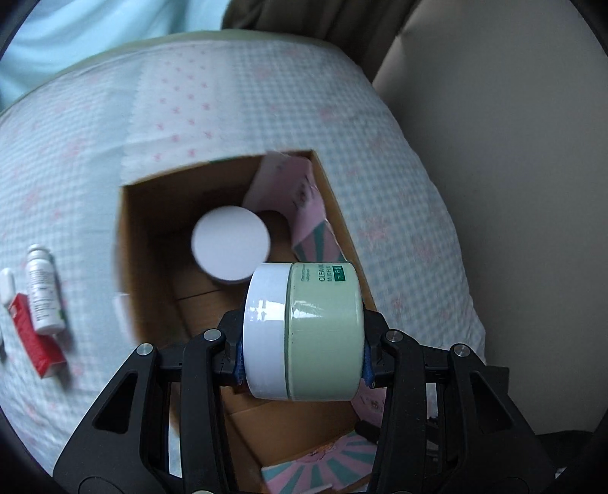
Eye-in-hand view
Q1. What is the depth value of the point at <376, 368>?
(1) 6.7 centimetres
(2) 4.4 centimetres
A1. (1) 6.7 centimetres

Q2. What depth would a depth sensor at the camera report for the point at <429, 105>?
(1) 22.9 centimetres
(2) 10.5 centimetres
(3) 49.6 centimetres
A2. (3) 49.6 centimetres

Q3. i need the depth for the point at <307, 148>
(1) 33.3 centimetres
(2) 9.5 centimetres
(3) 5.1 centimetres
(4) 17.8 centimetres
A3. (1) 33.3 centimetres

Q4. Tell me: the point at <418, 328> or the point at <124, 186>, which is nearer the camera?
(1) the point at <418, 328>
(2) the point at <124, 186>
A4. (2) the point at <124, 186>

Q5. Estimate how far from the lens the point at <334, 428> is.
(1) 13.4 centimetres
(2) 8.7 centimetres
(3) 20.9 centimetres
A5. (3) 20.9 centimetres

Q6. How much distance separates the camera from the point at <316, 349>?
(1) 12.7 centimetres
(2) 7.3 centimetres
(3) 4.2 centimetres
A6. (2) 7.3 centimetres

